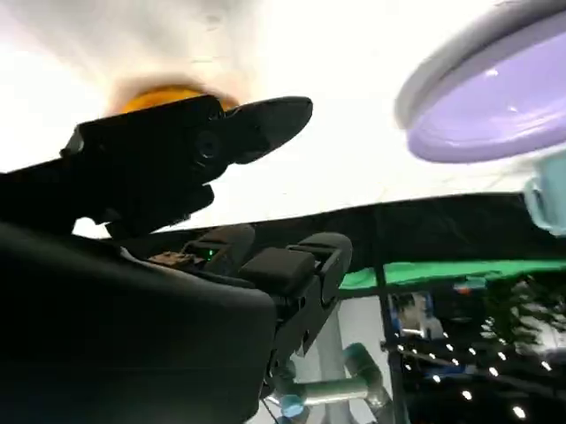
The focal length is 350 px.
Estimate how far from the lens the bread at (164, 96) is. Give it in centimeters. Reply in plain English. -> Somewhere near 22.6 cm.
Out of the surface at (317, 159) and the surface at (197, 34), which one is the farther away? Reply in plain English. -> Probably the surface at (317, 159).
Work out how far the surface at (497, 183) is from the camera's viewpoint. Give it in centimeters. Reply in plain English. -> Maybe 52.4 cm.
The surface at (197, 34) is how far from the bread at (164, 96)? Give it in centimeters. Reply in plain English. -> Around 5.4 cm.
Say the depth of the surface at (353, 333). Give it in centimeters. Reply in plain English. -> I'd estimate 165.4 cm.
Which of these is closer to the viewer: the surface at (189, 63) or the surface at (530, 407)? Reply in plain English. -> Pretty sure it's the surface at (189, 63).
